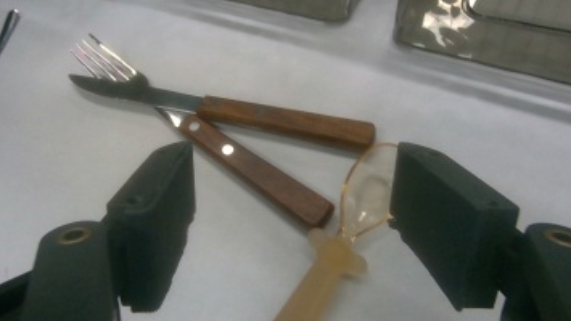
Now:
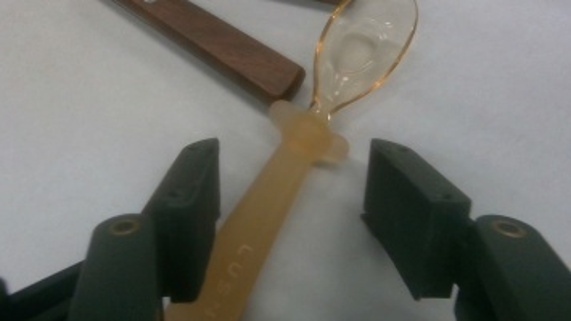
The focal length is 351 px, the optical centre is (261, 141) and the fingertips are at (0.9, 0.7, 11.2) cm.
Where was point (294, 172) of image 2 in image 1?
[326, 282]
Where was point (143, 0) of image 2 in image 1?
[223, 153]
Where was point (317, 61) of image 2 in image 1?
[343, 199]
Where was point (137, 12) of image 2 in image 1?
[218, 159]
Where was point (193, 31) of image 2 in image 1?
[256, 175]
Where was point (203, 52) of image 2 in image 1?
[262, 190]
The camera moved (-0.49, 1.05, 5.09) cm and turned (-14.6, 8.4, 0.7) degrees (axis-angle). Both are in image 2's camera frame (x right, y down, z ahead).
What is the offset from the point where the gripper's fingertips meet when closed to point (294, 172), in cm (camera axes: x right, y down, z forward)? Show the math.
In image 1: (326, 282)
Lens distortion: small
Corrected for the turn = (326, 282) rotated by (14.6, -8.4, -0.7) degrees = (272, 184)
Parallax in x = 272 - 294 = -22 px
Pixels from centre = 272 - 261 = 11 px
Depth = (focal length × move right - pixels from centre × move ahead) / parallax = (351 × (-0.49) - 11 × 5.09) / (-22) = (-171.99 - 55.99) / (-22) = -227.98 / (-22) = 10.4 cm
Right of the camera = (x - centre x) × depth / focal length = (294 - 261) × 10.4 / 351 = 1.0 cm
Down from the camera = (y - centre y) × depth / focal length = (172 - 141) × 10.4 / 351 = 0.9 cm
Offset = (right, down, depth) - fingertips = (1.0, 0.9, 10.4) - (0.9, 0.7, 11.2) = (0.1, 0.2, -0.8) cm
Would closing now pinch that exact spot? yes
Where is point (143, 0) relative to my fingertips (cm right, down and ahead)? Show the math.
In image 1: (223, 153)
Lens distortion: small
Corrected for the turn = (223, 153) rotated by (14.6, -8.4, -0.7) degrees = (167, 62)
Parallax in y = 62 - 0 = 62 px
Pixels from centre = 62 - 141 = -79 px
Depth = (focal length × move down - pixels from centre × move ahead) / parallax = (351 × 1.05 - (-79) × 5.09) / 62 = (368.55 - (-402.11)) / 62 = 770.66 / 62 = 12.4 cm
Right of the camera = (x - centre x) × depth / focal length = (143 - 261) × 12.4 / 351 = -4.2 cm
Down from the camera = (y - centre y) × depth / focal length = (0 - 141) × 12.4 / 351 = -5.0 cm
Offset = (right, down, depth) - fingertips = (-4.2, -5.0, 12.4) - (0.9, 0.7, 11.2) = (-5.1, -5.7, 1.2) cm
Would closing now pinch that exact spot? no
